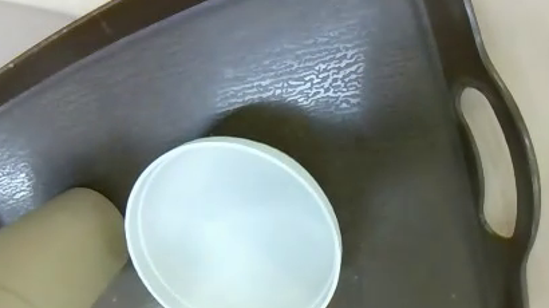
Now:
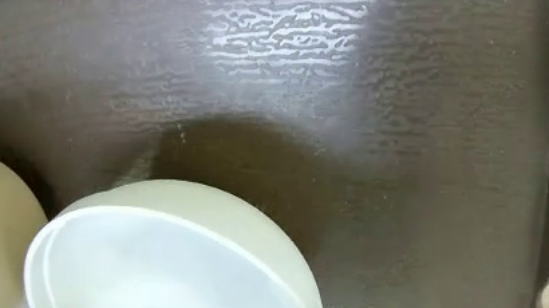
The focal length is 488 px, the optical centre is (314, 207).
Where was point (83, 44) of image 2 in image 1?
[142, 92]
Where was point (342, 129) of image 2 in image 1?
[313, 115]
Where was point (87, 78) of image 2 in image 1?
[147, 113]
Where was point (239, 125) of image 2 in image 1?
[249, 126]
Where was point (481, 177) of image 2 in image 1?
[410, 129]
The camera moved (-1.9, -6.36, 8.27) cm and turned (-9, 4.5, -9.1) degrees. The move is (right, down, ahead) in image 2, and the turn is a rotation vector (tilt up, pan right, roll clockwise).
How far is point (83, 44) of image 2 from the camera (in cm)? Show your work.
Same point in image 1: (142, 92)
Lens distortion: too large to triangulate
Estimated depth ≈ 16.2 cm
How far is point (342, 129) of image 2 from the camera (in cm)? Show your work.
Same point in image 1: (313, 115)
Lens distortion: small
Corrected for the turn = (313, 115) rotated by (9, -4.5, 9.1) degrees = (295, 30)
Shift in y = 30 - 129 = -99 px
Pixels from centre = 30 - 207 = -177 px
Depth = (focal length · move down - pixels from centre · move ahead) / shift = (488 · (-6.36) - (-177) · 8.27) / (-99) = (-3103.68 - (-1463.79)) / (-99) = -1639.89 / (-99) = 16.6 cm
